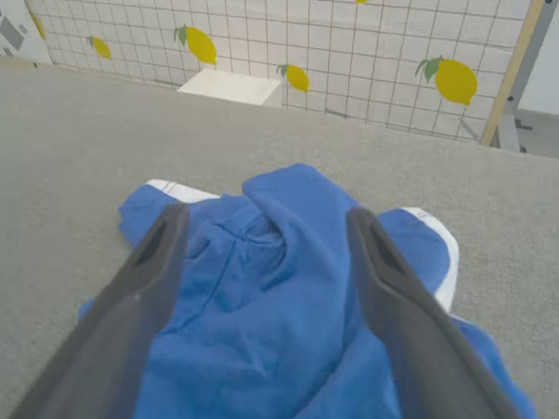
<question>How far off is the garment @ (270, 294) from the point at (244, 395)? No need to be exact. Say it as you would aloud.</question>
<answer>four centimetres</answer>
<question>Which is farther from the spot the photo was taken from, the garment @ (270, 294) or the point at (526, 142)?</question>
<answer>the point at (526, 142)</answer>
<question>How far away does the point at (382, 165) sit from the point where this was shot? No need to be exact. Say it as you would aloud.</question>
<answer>thirty-four centimetres</answer>
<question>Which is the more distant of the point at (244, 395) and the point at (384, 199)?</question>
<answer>the point at (384, 199)</answer>
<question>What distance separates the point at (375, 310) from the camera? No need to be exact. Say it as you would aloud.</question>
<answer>nine centimetres</answer>
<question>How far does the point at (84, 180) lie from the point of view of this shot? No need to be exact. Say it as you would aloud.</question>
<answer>thirty-two centimetres</answer>
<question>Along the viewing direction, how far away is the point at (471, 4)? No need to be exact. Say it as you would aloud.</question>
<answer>sixty-nine centimetres</answer>
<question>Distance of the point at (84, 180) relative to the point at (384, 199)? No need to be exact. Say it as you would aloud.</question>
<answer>twenty-four centimetres</answer>
